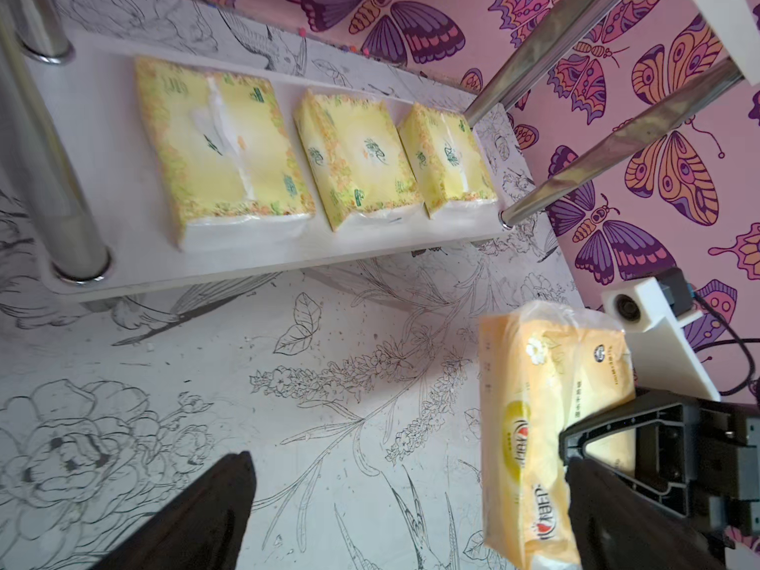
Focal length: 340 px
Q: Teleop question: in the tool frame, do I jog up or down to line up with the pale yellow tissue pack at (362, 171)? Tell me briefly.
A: Go up.
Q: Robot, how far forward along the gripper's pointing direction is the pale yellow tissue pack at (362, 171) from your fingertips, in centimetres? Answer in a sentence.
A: Projected onto the approach axis, the distance from the fingertips to the pale yellow tissue pack at (362, 171) comes to 26.8 cm.
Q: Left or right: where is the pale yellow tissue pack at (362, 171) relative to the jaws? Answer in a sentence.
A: Measured against the claw, the pale yellow tissue pack at (362, 171) lies left.
